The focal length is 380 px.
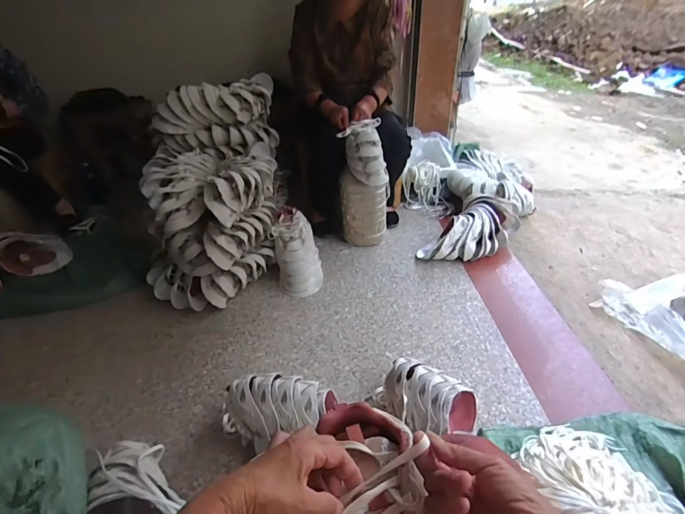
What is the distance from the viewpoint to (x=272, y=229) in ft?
4.44

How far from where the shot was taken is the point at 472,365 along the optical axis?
3.469 feet

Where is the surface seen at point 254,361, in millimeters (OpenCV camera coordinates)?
(-259, 305, 1099)

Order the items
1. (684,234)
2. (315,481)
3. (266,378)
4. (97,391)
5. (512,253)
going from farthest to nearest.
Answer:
(684,234), (512,253), (97,391), (266,378), (315,481)

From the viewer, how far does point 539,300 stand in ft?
4.10

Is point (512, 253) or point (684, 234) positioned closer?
point (512, 253)

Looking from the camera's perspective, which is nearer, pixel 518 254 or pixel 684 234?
pixel 518 254

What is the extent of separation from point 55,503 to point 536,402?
3.365 ft

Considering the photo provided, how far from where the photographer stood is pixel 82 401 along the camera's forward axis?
100.9 centimetres

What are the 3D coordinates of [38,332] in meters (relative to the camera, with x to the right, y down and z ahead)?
(-1.016, 0.252, 1.253)

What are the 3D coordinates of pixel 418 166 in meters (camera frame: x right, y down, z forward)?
(0.364, -0.432, 1.795)

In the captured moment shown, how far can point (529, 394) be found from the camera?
0.97m

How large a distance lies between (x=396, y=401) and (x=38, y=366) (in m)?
1.08

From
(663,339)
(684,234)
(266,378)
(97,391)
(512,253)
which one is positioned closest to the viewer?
(266,378)

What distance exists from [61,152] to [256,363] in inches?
58.22

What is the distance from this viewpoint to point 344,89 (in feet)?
4.99

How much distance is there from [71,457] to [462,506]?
748 mm

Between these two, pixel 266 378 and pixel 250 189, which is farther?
pixel 250 189

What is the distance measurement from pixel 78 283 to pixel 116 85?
3.753 feet

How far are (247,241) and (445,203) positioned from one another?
0.97 metres

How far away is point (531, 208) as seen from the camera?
170.9 centimetres

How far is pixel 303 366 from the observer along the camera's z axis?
1.07 meters

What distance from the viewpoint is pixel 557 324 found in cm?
116.6
